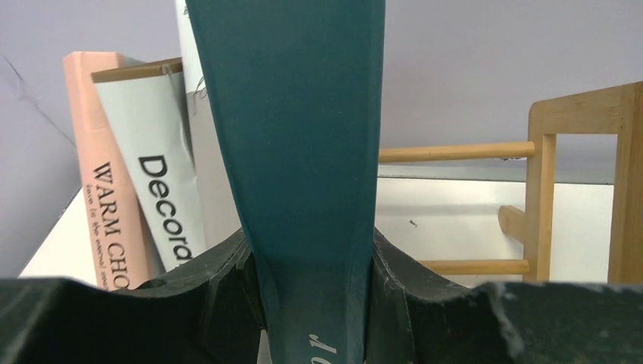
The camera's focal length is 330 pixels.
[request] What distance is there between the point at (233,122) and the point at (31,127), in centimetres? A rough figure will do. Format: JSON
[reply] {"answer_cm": 61}
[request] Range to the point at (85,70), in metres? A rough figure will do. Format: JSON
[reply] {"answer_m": 0.18}
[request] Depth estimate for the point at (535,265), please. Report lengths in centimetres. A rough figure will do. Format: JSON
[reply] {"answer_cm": 32}
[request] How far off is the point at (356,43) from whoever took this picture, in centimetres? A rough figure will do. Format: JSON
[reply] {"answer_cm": 7}
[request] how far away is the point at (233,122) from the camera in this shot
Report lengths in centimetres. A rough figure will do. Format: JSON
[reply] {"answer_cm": 8}
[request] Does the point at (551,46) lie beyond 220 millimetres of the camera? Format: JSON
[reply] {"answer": true}
